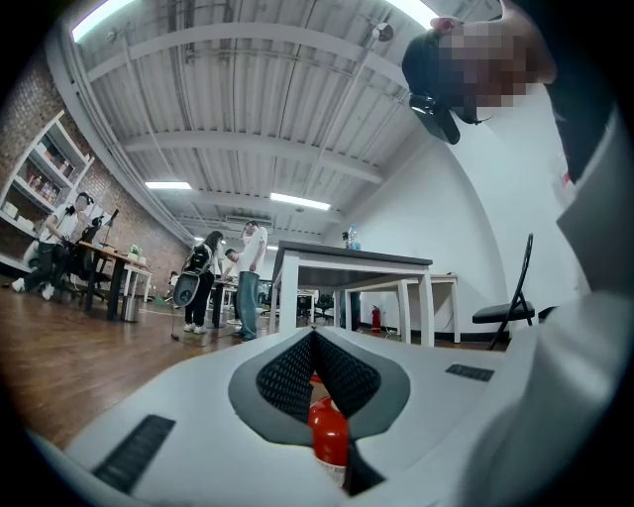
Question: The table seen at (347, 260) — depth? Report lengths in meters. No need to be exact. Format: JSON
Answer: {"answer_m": 0.6}

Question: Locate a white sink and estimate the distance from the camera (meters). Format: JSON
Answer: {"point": null, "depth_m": null}

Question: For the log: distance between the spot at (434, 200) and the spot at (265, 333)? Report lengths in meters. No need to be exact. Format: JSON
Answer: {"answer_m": 3.2}

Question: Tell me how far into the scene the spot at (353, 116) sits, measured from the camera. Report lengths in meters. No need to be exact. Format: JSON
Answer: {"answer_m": 1.8}

